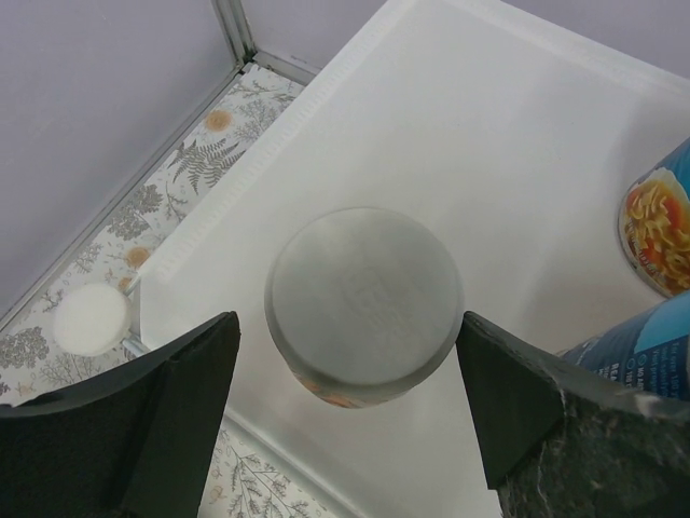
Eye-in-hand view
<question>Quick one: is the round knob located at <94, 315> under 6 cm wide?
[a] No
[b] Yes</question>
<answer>[b]</answer>
